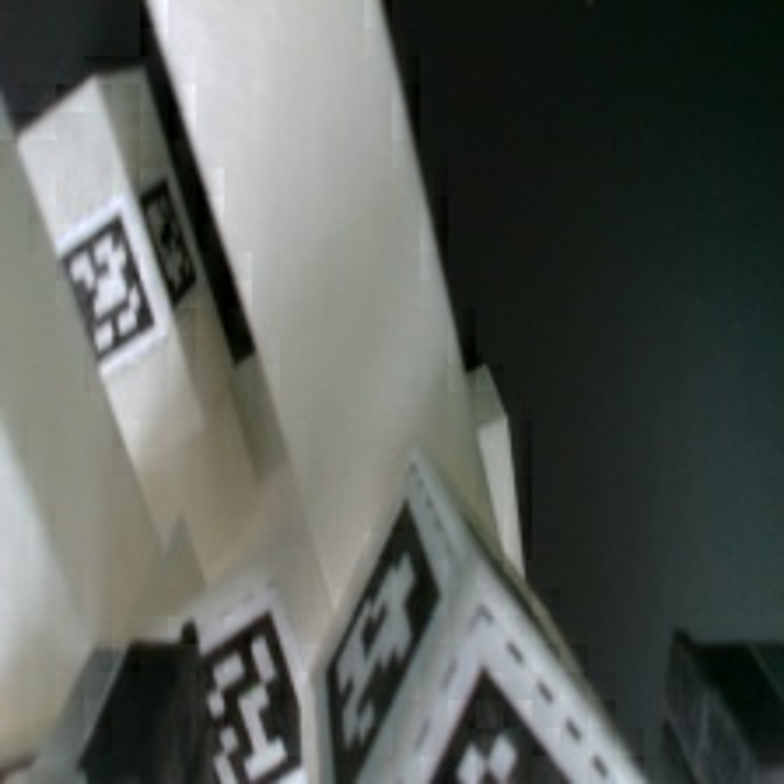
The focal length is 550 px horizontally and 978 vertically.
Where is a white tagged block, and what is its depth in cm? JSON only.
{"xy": [442, 666], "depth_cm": 6.5}
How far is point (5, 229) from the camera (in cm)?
10.5
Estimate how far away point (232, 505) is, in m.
0.175
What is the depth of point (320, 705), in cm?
8.6
